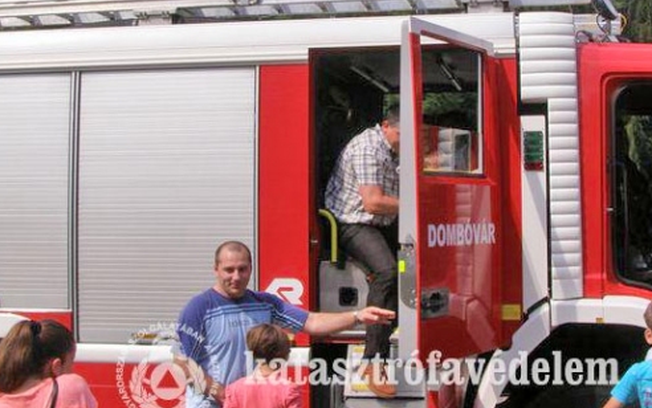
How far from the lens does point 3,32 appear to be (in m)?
5.63

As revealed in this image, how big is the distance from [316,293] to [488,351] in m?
1.03

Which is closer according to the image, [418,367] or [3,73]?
[418,367]

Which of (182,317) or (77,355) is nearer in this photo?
(182,317)

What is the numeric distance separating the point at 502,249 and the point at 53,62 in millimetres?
2869

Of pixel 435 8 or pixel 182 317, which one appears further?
pixel 435 8

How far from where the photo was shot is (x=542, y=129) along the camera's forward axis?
15.9 ft

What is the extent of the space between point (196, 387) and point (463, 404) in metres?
1.56

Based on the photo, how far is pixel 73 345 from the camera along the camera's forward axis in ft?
11.0

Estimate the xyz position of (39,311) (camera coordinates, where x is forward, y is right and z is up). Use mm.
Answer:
(5229, -1689, -638)

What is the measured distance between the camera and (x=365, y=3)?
5.41 meters

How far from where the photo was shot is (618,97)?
16.1 feet

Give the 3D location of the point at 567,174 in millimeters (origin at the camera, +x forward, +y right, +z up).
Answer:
(4788, 1343, 166)

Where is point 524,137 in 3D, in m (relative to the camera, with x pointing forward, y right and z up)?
(4.87, 1.12, 0.38)

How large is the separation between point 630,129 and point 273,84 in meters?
2.23

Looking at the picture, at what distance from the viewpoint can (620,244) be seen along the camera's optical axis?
193 inches

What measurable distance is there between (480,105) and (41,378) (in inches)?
106

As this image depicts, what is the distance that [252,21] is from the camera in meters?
5.31

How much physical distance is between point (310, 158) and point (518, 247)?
129 centimetres

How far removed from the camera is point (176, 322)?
4582mm

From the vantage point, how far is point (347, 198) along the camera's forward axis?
5041mm
